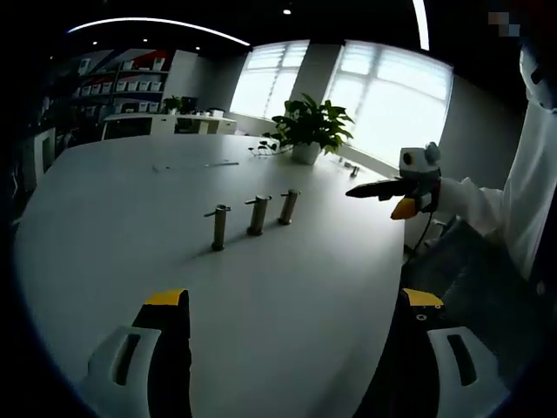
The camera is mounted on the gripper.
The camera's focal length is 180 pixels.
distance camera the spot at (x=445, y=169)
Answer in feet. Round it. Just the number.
5
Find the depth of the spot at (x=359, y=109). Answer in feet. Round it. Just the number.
7
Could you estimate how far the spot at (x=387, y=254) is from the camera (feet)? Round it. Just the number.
1
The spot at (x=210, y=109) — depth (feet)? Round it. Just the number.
11
